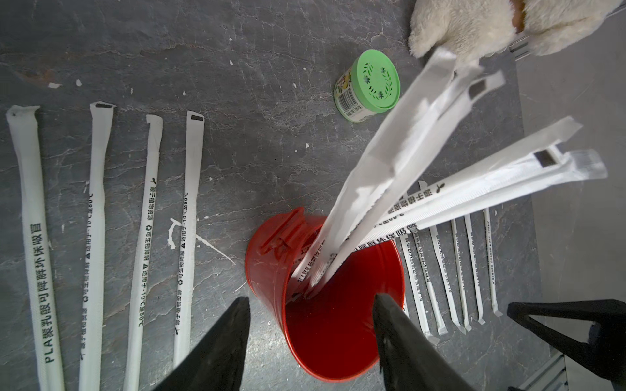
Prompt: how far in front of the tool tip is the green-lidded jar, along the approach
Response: Around 20.2 cm to go.

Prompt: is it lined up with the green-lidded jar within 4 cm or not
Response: nope

